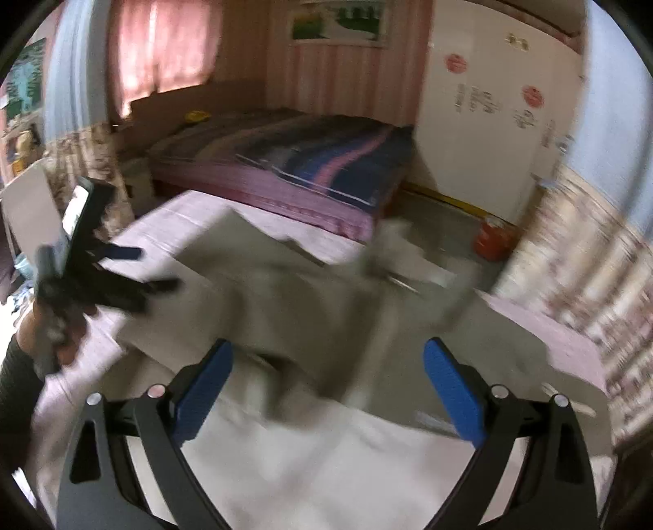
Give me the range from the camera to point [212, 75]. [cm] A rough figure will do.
Point [212, 75] sits about 204 cm away.

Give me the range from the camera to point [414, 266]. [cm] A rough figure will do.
Point [414, 266] sits about 34 cm away.

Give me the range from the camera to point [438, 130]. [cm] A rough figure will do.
Point [438, 130] sits about 191 cm away.

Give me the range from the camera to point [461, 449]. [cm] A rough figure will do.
Point [461, 449] sits about 18 cm away.

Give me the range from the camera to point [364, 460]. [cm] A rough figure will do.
Point [364, 460] sits about 17 cm away.

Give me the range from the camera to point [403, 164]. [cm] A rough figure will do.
Point [403, 164] sits about 154 cm away.

